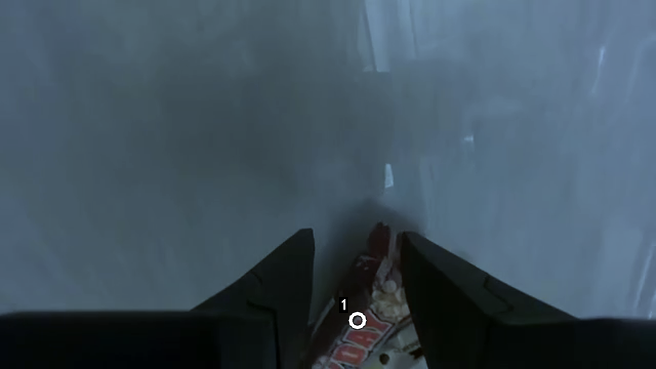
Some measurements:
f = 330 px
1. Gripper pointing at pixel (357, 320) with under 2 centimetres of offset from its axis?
no
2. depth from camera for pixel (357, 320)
12.2 centimetres
